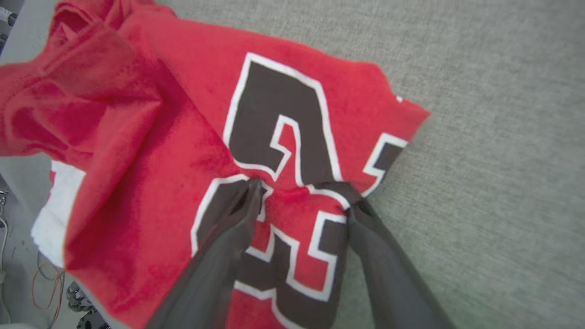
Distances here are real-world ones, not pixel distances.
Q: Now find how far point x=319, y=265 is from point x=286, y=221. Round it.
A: 2 centimetres
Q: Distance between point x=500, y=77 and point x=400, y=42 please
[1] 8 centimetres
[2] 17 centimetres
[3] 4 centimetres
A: 3
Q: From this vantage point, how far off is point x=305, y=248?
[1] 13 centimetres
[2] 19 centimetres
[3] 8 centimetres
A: 3
